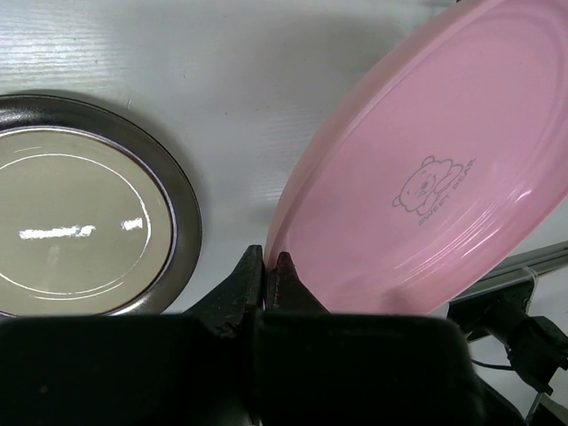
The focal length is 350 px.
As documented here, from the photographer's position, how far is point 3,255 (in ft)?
0.923

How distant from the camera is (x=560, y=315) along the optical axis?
0.723 meters

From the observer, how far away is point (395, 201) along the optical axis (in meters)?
0.172

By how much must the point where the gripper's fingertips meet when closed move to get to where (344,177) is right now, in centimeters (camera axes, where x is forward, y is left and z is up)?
(-0.9, -3.1, 3.2)

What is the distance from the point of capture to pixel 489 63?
134 millimetres

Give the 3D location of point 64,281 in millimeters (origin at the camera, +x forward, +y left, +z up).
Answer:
(308, 196, -59)

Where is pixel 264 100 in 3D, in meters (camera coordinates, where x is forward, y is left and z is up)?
(0.322, 0.018, 0.107)

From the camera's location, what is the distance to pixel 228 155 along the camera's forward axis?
1.082 feet

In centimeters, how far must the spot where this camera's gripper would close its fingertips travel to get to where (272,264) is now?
2.8

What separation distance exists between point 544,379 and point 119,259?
1.876 feet

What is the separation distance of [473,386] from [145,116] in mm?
307

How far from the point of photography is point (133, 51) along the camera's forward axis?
268mm

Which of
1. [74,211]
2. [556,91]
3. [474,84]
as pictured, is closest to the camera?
[474,84]

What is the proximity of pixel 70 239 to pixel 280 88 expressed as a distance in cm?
22.8

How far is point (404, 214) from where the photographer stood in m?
0.184

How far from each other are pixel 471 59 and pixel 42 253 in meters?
0.333

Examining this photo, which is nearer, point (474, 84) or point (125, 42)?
point (474, 84)

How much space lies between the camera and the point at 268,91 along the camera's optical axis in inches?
12.59

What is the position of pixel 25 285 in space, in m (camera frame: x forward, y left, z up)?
(0.296, 0.222, -0.059)

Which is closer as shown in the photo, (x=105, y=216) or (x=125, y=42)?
(x=125, y=42)

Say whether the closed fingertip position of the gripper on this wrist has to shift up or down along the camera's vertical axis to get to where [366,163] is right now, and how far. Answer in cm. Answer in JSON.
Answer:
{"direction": "up", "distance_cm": 3.8}

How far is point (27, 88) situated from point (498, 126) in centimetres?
30.8

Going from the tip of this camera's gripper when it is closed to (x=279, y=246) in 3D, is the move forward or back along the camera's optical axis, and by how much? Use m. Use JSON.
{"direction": "back", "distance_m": 0.024}

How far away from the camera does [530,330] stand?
0.519m

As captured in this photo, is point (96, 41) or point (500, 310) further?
point (500, 310)

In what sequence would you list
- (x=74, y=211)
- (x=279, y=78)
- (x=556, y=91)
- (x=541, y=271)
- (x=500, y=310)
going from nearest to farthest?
(x=556, y=91), (x=74, y=211), (x=279, y=78), (x=500, y=310), (x=541, y=271)

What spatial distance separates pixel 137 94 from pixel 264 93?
4.28 inches
